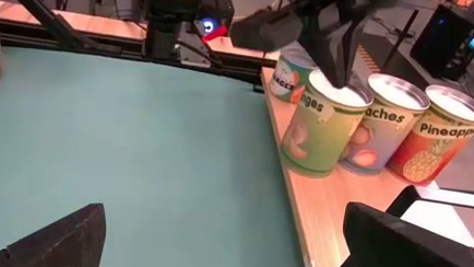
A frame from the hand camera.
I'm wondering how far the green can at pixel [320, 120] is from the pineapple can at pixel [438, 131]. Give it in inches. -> 5.3 inches
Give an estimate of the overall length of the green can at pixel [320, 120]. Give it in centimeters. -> 10.0 centimeters
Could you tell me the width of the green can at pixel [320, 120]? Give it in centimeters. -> 6.6 centimeters
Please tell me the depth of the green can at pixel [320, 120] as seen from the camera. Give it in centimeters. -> 36.8 centimeters
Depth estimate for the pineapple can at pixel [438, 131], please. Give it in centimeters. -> 38.2 centimeters
